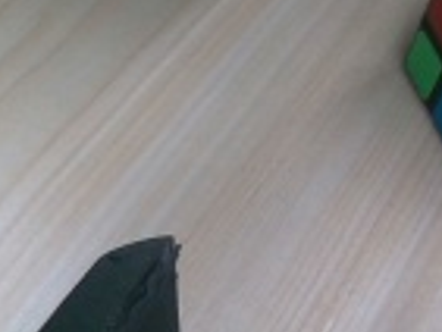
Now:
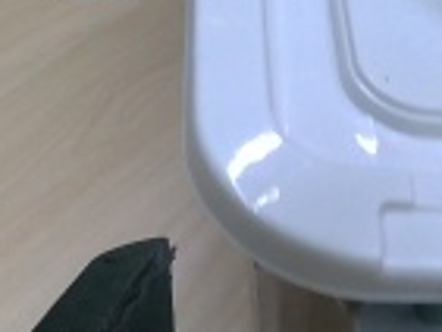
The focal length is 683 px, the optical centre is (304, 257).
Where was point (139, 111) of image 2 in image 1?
out of view
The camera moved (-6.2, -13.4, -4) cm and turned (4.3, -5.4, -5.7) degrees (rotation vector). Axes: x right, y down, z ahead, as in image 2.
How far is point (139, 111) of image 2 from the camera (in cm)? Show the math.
In image 1: out of view, so can't triangulate
Depth by eye ≈ 31.6 cm
